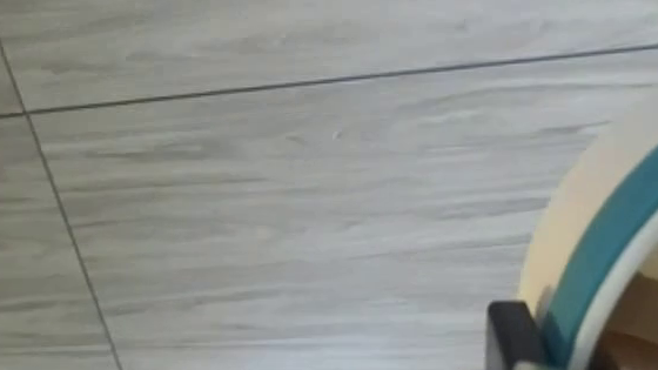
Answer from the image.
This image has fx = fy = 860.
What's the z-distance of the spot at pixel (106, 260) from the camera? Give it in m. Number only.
1.71
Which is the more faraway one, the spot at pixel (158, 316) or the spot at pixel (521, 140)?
spot at pixel (158, 316)
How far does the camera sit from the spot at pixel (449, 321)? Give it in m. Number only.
1.60
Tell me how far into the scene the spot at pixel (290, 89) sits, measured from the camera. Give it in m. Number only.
1.48
